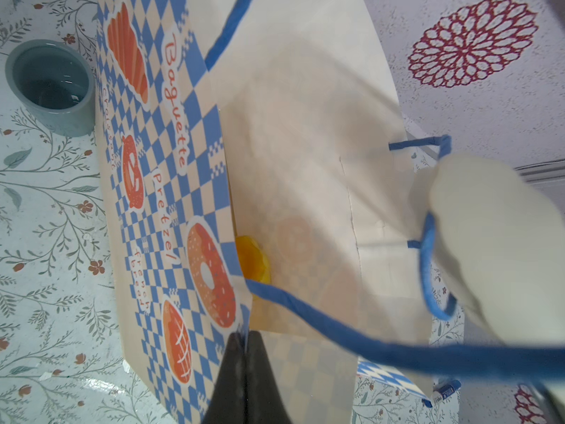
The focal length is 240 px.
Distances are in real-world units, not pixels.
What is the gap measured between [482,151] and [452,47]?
36.2 cm

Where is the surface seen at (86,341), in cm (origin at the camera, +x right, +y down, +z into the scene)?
(-25.2, 15.7, 27.1)

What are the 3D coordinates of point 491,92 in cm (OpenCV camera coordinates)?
(42.7, -23.3, 56.2)

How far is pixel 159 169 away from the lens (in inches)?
4.86

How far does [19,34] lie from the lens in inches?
10.06

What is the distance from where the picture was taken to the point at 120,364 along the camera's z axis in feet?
0.949

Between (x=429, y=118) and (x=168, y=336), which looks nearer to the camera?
(x=168, y=336)

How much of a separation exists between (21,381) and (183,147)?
1.192 ft

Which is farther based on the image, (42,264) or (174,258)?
(42,264)

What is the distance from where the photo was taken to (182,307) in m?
0.130

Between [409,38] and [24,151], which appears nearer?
[24,151]

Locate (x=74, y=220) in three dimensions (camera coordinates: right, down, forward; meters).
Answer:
(-0.273, 0.011, 0.273)

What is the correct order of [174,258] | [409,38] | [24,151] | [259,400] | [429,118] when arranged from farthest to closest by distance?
[429,118], [409,38], [24,151], [174,258], [259,400]

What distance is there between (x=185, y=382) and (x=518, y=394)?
85.7 centimetres

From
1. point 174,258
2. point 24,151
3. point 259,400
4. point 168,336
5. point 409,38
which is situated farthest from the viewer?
point 409,38

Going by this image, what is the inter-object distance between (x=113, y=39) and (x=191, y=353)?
0.199 metres

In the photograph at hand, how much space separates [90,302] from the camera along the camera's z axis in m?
0.276

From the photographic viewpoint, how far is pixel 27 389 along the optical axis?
9.29 inches

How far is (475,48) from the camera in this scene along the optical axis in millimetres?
484

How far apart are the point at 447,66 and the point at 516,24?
3.79 inches

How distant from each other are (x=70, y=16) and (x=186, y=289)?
0.417m

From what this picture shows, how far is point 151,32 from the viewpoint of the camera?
10.0 cm

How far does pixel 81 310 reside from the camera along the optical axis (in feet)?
0.885
